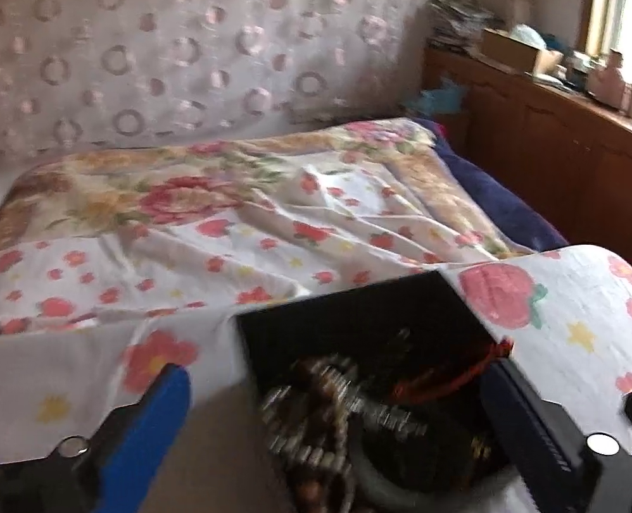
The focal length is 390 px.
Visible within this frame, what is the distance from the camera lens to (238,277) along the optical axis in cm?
68.4

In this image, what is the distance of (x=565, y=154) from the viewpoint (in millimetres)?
1233

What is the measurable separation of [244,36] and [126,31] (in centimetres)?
56.8

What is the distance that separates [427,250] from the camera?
73.7 cm

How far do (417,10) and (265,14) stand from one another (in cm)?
81.1

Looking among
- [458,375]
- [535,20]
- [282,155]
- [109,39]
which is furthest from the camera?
[535,20]

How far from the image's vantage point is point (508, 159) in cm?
153.8

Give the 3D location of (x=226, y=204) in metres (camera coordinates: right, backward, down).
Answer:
(-0.215, -0.911, -0.124)

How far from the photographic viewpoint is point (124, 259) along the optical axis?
2.429 ft

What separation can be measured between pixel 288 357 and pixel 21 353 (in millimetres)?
214

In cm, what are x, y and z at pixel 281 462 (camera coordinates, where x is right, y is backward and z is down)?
(-1.7, -16.3, 9.6)

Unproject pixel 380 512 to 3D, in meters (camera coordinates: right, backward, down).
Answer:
(0.029, -0.153, 0.120)

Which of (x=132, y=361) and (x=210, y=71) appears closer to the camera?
(x=132, y=361)

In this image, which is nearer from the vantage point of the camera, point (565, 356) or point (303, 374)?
point (303, 374)

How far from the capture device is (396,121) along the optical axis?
129.0 cm

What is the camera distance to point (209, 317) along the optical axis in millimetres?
273

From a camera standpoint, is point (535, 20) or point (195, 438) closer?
point (195, 438)

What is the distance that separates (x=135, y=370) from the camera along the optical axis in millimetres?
232

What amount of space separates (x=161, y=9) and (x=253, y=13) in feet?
1.424

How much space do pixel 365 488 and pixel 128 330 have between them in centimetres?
19.5

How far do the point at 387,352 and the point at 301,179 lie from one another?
74.8 cm

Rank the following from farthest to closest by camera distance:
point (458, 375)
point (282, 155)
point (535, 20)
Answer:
point (535, 20), point (282, 155), point (458, 375)

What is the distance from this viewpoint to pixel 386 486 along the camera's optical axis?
0.522ft
